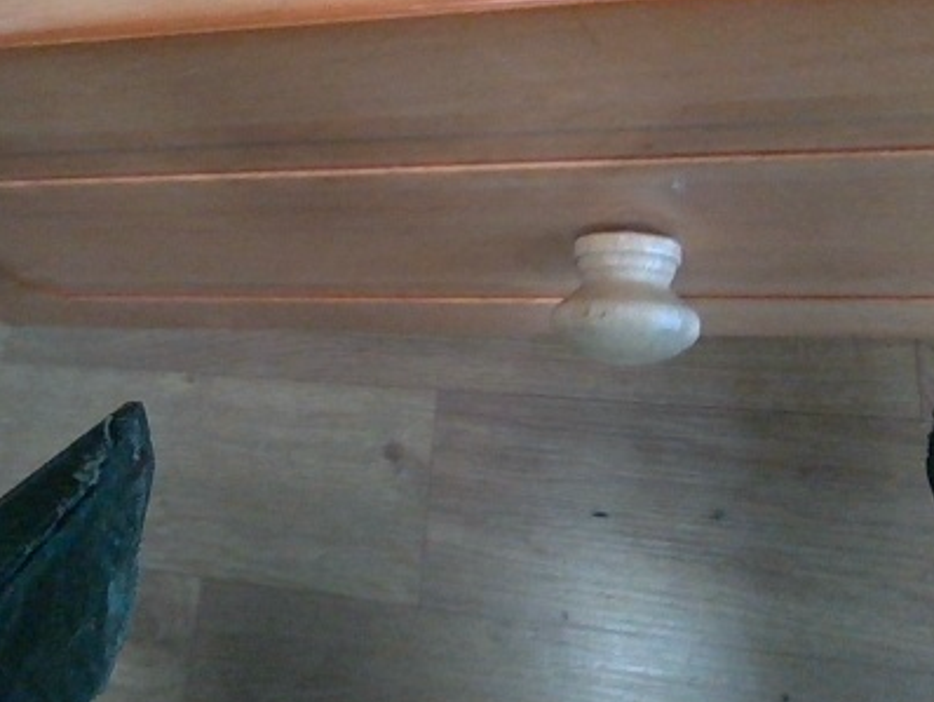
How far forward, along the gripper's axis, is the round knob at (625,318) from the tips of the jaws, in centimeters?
4.3 cm
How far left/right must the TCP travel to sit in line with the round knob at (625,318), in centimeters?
right: 2.0 cm
